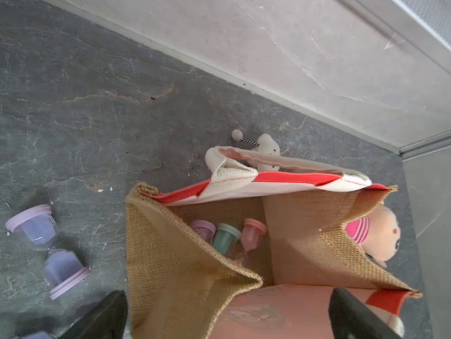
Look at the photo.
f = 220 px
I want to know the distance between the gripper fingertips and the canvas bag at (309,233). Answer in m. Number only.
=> 0.185
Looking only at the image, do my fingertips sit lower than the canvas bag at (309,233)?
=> yes
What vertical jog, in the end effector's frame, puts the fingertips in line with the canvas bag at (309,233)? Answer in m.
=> down: 0.079
